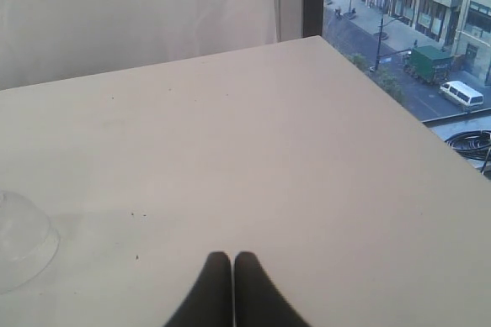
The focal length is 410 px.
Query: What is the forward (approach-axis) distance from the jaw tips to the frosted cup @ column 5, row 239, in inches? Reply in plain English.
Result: To be level with the frosted cup @ column 5, row 239, the gripper must still advance 8 inches.
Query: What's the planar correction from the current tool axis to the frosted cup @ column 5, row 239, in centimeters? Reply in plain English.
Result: The alignment correction needed for the frosted cup @ column 5, row 239 in the gripper's frame is 18 centimeters left and 9 centimeters down.
